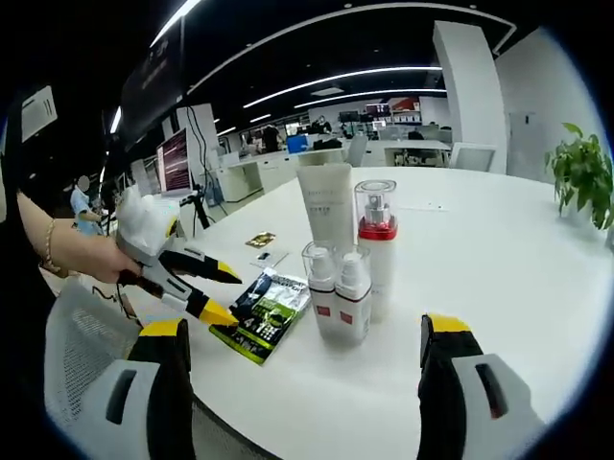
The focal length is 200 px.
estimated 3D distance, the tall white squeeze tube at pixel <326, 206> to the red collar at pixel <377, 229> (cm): 6
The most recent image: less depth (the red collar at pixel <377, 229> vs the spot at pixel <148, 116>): red collar at pixel <377, 229>
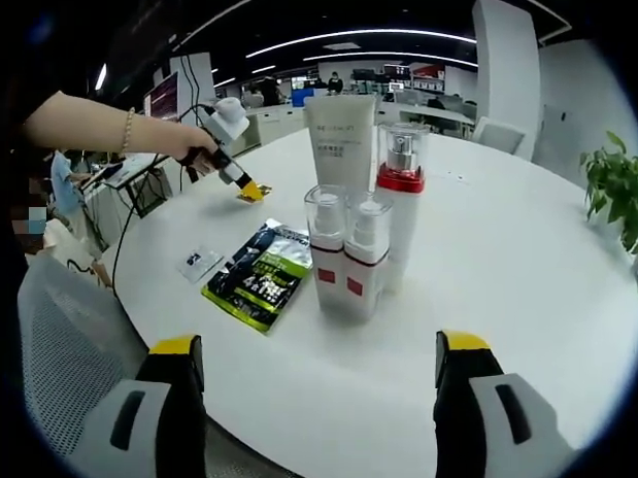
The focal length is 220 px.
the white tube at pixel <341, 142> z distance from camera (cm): 16
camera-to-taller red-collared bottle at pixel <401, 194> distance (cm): 15
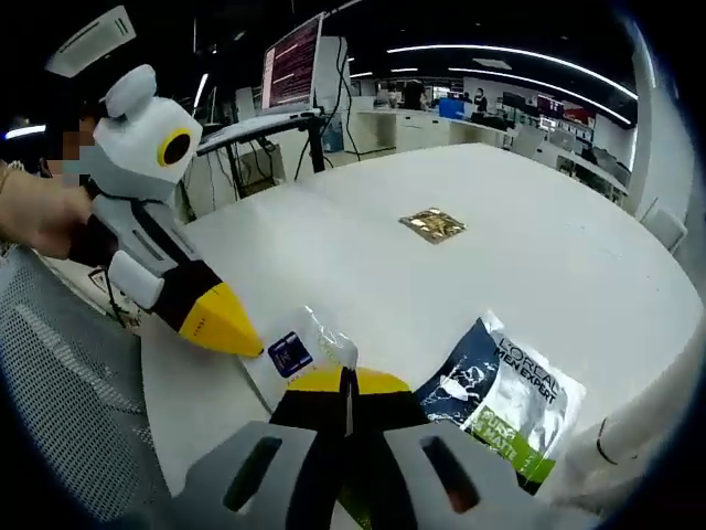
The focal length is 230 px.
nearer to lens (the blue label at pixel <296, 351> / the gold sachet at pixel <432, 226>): blue label
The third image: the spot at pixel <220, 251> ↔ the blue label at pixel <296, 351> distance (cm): 19
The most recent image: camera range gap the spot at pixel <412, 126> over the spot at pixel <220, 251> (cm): 205
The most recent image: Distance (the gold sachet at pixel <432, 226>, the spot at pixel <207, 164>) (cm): 176
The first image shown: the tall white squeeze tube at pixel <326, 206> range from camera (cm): 21
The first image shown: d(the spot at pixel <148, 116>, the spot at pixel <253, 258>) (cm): 67
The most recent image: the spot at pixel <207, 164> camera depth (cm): 140
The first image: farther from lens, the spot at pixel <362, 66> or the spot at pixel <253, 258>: spot at pixel <362, 66>
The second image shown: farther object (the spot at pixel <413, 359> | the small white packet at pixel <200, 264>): small white packet at pixel <200, 264>
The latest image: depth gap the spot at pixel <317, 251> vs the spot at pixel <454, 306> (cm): 7
